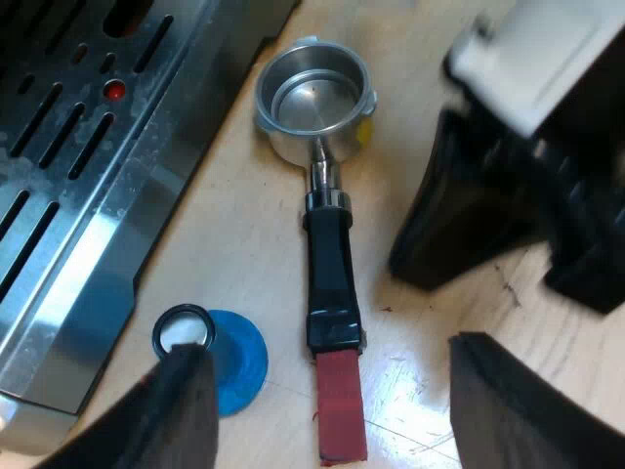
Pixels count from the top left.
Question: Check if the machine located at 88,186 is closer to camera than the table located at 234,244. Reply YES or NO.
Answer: YES

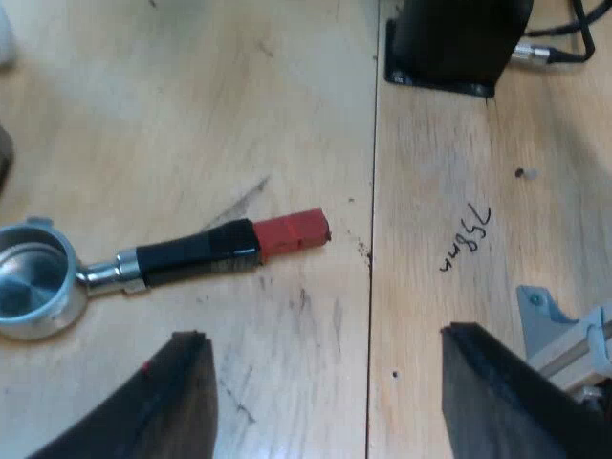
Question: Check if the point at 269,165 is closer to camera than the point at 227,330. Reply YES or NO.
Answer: NO

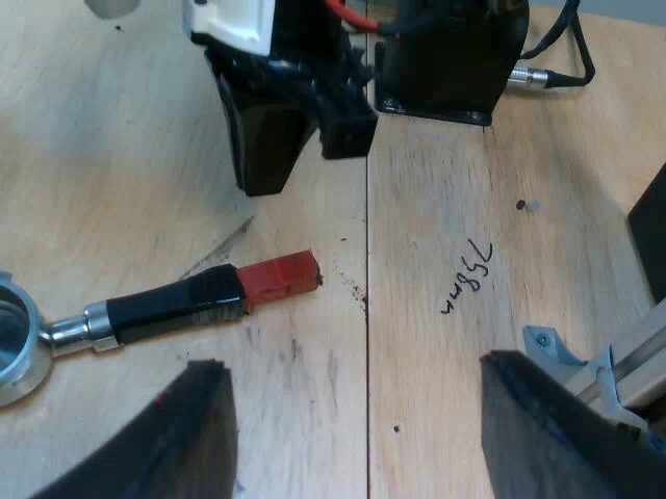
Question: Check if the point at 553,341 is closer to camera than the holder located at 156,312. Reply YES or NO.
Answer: NO

